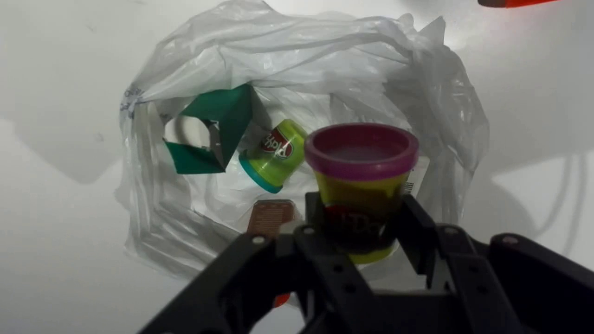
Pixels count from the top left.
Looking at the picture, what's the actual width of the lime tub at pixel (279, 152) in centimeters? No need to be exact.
Side to side, the width of the lime tub at pixel (279, 152) is about 4 cm.
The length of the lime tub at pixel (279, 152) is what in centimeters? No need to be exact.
The object referred to as the lime tub at pixel (279, 152) is roughly 6 cm long.
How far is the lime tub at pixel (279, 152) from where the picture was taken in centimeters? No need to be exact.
The lime tub at pixel (279, 152) appears at a camera distance of 30 cm.
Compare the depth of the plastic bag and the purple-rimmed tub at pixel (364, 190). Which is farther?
Ranking the plastic bag and the purple-rimmed tub at pixel (364, 190) by depth, the farther comes out as the plastic bag.
